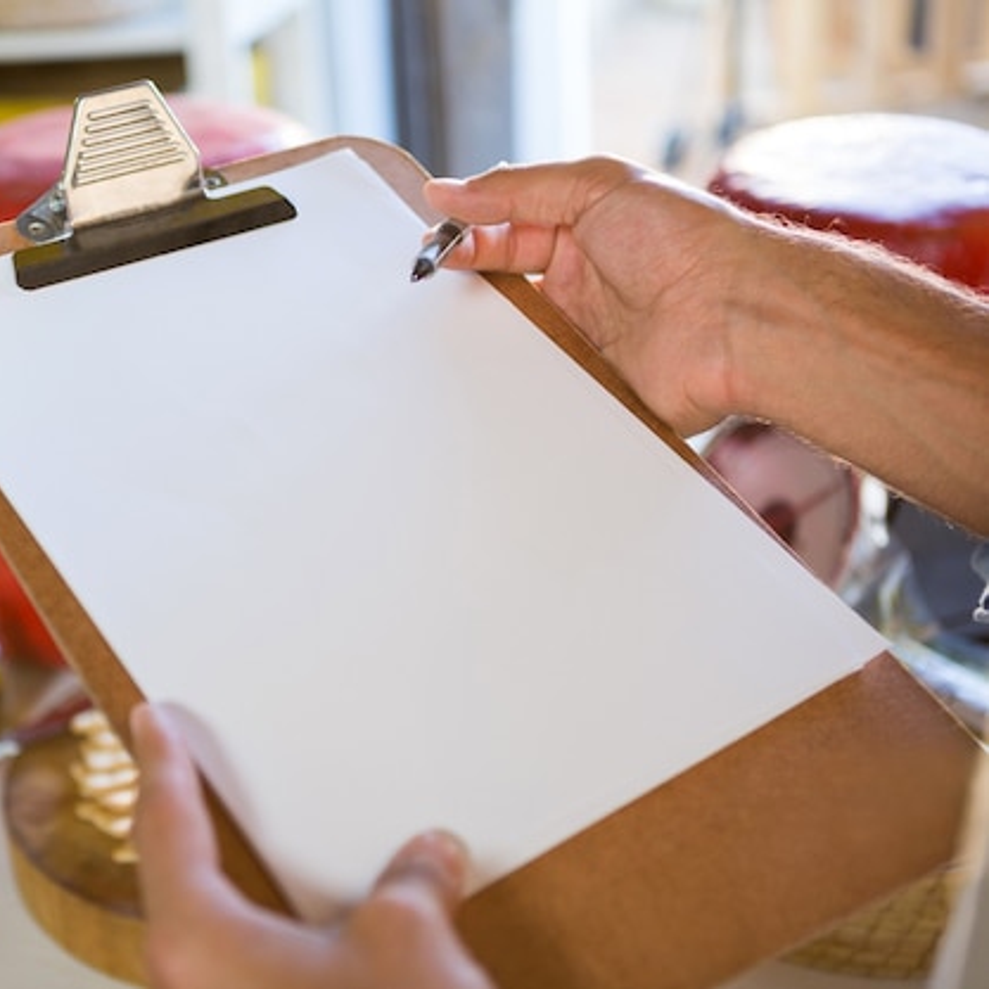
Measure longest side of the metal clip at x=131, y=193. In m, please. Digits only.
0.098

